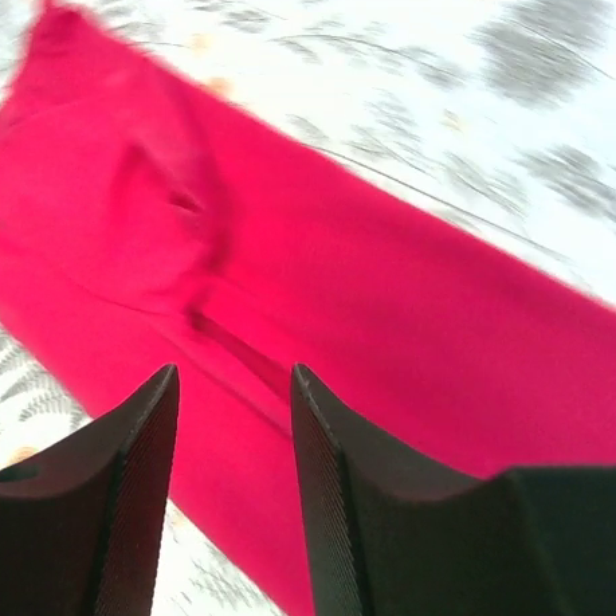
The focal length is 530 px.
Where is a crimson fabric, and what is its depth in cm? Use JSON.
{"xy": [137, 227], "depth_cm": 32.1}
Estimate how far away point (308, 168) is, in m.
0.289
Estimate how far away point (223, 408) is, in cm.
28.9
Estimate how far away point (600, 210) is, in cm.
23.7
